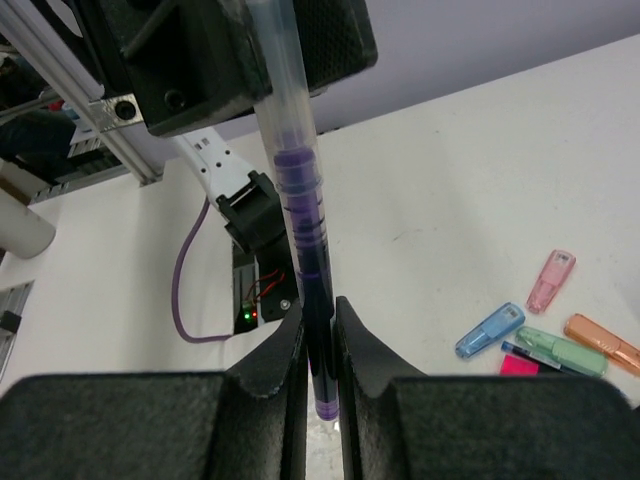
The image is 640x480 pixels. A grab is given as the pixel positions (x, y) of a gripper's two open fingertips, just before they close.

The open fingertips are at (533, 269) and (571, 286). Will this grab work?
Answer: Yes

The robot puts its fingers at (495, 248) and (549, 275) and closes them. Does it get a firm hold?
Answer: No

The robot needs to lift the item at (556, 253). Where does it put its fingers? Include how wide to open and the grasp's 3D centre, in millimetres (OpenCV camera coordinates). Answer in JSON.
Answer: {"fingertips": [[528, 272], [570, 293]], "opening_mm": 49, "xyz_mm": [256, 42, 452]}

